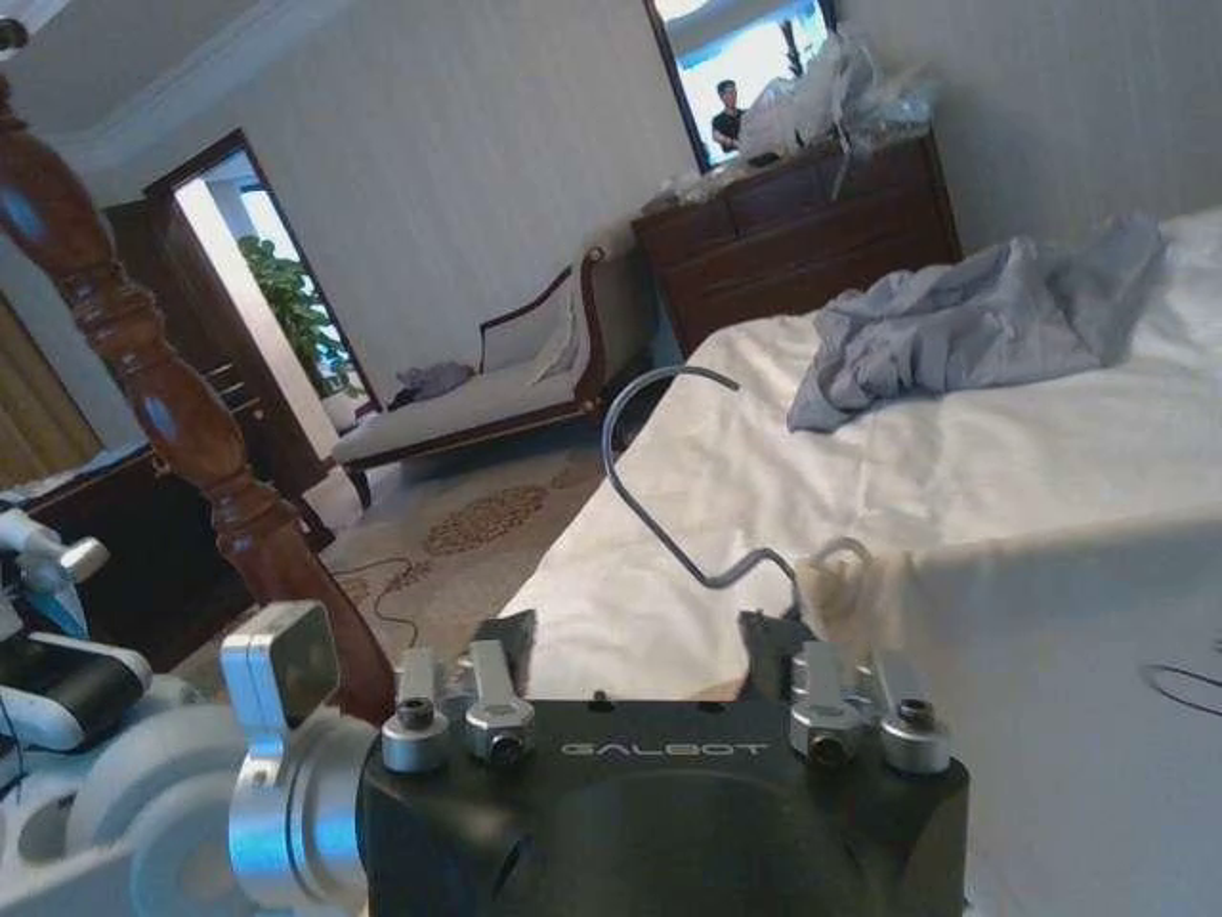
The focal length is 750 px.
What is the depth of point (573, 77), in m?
3.384
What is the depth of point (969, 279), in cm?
106.8
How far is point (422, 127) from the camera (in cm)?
373.9
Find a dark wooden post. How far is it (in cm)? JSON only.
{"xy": [48, 214], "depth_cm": 69.2}
